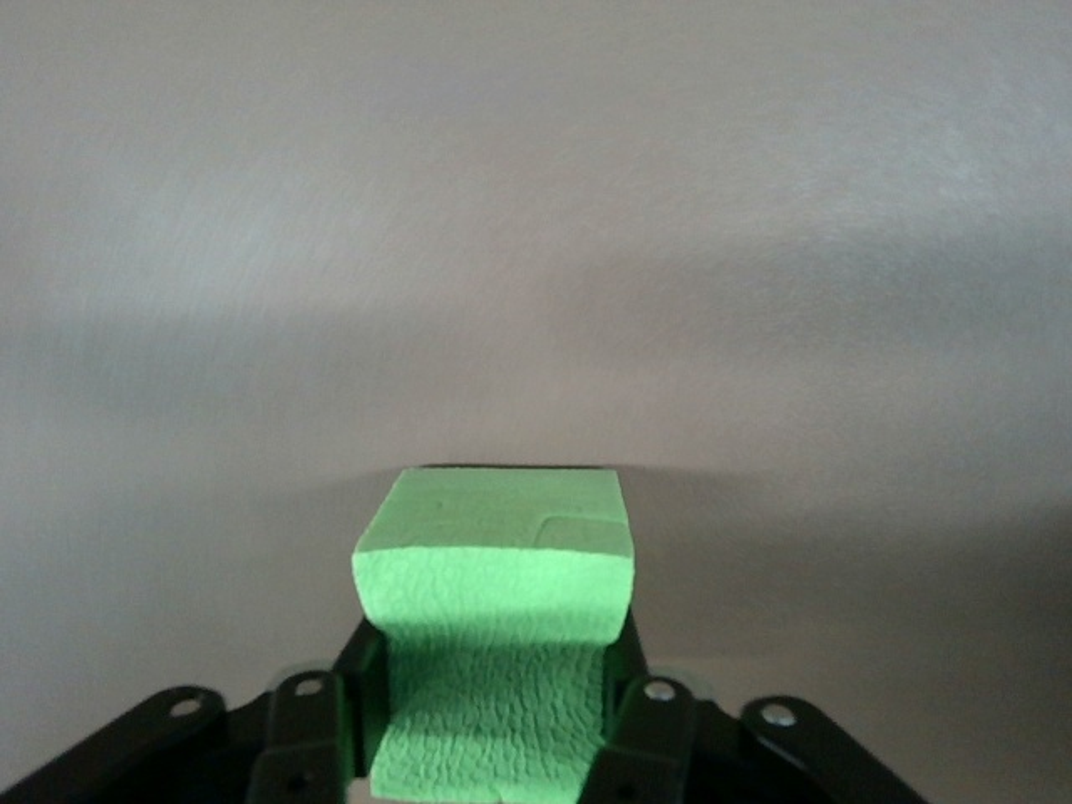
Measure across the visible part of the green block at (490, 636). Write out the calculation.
True size ≈ 4.9 cm
Opposite edges: (389, 636), (615, 636)
Size in pixels = 615 - 389 = 226 px
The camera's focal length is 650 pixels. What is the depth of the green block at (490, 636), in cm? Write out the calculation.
Distance from the camera = focal length × true size / size in pixels = 650 × 4.9 / 226 = 14.1 cm
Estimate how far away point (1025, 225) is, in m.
0.172
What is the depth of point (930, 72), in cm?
16.6
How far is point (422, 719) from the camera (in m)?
0.143
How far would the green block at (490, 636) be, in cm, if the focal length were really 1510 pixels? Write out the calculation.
Distance from the camera = focal length × true size / size in pixels = 1510 × 4.9 / 226 = 32.7 cm
